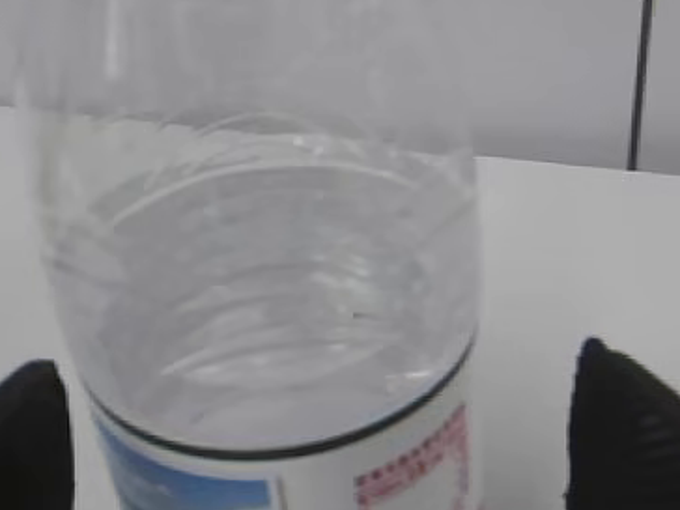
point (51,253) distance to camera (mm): 381
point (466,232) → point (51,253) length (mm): 172
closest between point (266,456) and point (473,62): point (266,456)
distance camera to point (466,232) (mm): 373
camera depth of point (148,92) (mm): 504
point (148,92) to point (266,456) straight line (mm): 422
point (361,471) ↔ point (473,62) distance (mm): 349
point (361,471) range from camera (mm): 114
